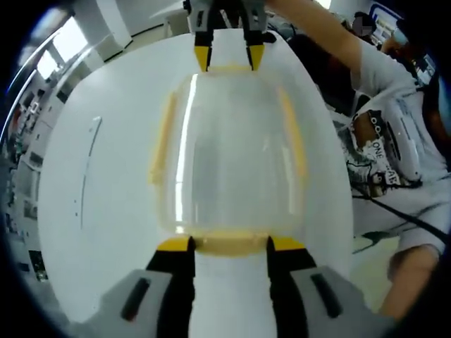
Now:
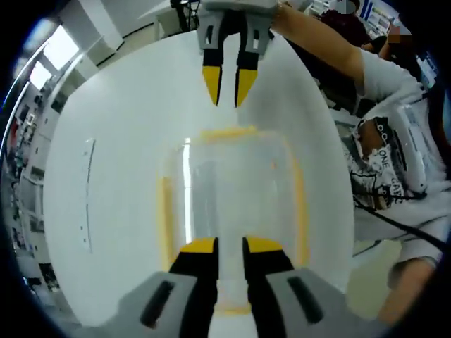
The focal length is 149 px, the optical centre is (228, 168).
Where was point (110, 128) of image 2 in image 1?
[118, 109]
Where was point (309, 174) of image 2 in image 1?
[304, 151]
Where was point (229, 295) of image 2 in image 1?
[223, 275]
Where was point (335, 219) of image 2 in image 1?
[333, 196]
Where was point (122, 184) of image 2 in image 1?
[124, 156]
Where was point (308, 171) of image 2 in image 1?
[303, 148]
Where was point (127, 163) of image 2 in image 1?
[132, 137]
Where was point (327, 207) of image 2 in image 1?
[324, 183]
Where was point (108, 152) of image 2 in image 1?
[113, 129]
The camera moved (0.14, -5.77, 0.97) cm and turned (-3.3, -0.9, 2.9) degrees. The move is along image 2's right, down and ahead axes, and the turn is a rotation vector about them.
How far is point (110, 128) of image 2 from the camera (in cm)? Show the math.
Same point in image 1: (118, 109)
Lens distortion: too large to triangulate
Depth ≈ 26.9 cm
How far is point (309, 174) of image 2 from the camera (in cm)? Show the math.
Same point in image 1: (304, 151)
Lens distortion: too large to triangulate
Depth ≈ 21.1 cm
